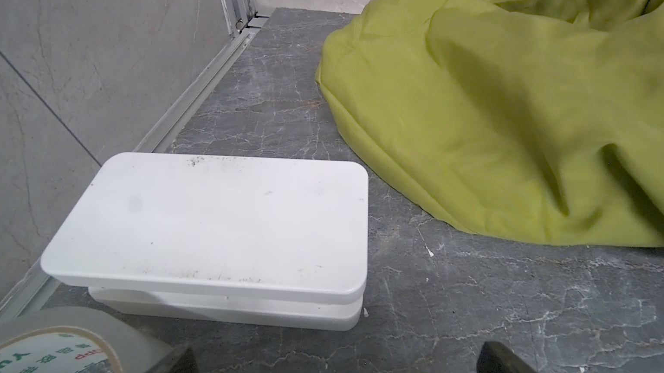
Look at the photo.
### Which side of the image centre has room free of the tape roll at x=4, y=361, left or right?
Right

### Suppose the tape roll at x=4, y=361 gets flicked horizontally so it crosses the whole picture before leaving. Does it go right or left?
Right

